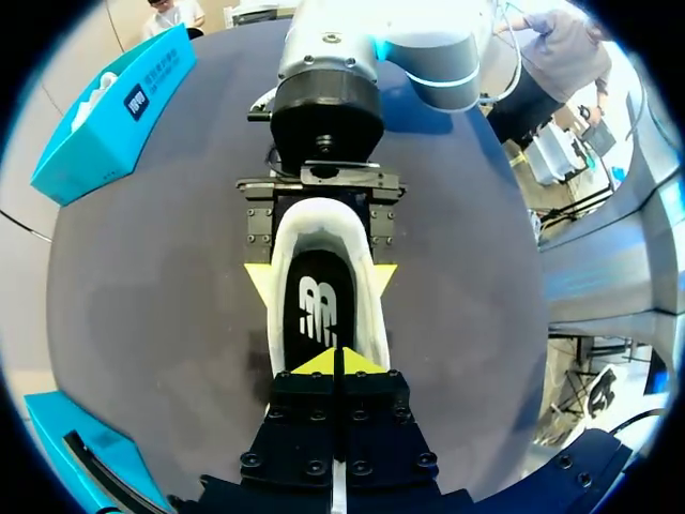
Question: what depth is the spot at <166, 242> at
Round it.
Answer: approximately 21 centimeters

Question: what depth is the spot at <311, 94> at
Round it.
Answer: approximately 9 centimeters

Question: what depth is the black insole at pixel <319, 304> at
Round it.
Answer: approximately 18 centimeters

Question: what depth is the spot at <276, 341> at
Round it.
Answer: approximately 13 centimeters

Question: what depth is the spot at <486, 167> at
Round it.
Answer: approximately 29 centimeters

Question: what depth is the spot at <477, 150> at
Round it.
Answer: approximately 29 centimeters

Question: What's nearer the camera in this picture, the spot at <392, 88> or the spot at <284, 245>?
Answer: the spot at <284, 245>

Question: Please determine how far apart the black insole at pixel <319, 304> and the spot at <486, 167> are. Round it.
Answer: approximately 33 centimeters

